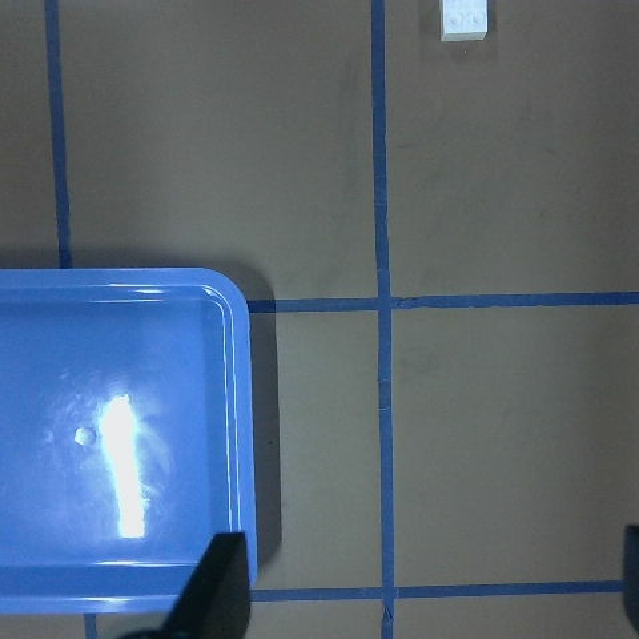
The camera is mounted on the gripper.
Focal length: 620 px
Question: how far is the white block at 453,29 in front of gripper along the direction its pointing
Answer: 31 cm

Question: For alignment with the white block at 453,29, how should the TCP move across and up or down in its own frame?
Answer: right: 4 cm and up: 23 cm

